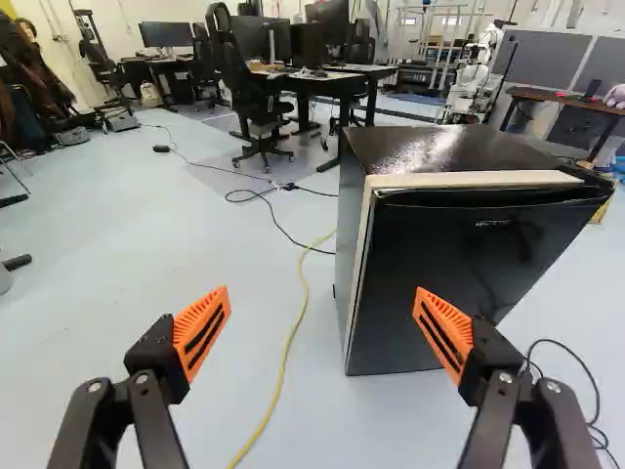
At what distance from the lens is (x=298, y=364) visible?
3.053ft

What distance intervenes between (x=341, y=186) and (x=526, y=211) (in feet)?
1.608

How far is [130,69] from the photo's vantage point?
4.582 metres

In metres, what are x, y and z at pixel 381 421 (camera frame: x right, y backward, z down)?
(0.202, -0.788, 0.604)

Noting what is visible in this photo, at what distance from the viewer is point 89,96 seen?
4370 mm

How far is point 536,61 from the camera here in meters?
2.405

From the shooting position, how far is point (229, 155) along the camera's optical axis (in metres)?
2.686

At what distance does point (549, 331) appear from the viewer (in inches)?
41.96

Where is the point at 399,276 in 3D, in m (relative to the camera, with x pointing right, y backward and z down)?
(0.178, -0.534, 0.073)

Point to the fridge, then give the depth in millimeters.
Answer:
[459, 282], 564 millimeters

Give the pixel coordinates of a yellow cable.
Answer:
[284, 362]

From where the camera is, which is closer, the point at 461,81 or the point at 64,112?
the point at 461,81

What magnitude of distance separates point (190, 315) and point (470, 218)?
473 mm

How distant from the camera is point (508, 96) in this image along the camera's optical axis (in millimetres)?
2627

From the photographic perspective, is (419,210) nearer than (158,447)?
No

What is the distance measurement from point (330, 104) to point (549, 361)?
506.3cm

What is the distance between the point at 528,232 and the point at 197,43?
4.627 meters

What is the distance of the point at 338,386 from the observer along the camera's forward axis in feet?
2.856

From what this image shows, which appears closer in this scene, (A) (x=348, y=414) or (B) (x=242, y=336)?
(A) (x=348, y=414)
